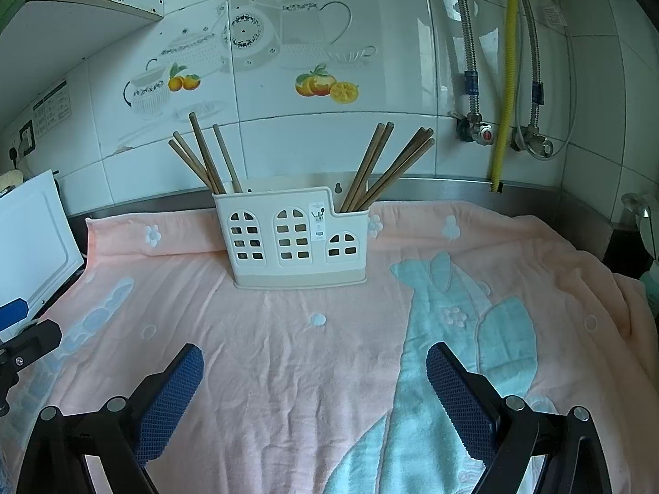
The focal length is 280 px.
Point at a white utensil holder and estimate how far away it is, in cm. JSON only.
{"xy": [287, 236], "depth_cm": 34.6}
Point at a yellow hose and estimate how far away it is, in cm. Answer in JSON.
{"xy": [511, 69], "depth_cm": 27.2}
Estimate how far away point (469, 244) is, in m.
0.437
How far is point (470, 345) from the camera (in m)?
0.270
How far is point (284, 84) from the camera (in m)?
0.372
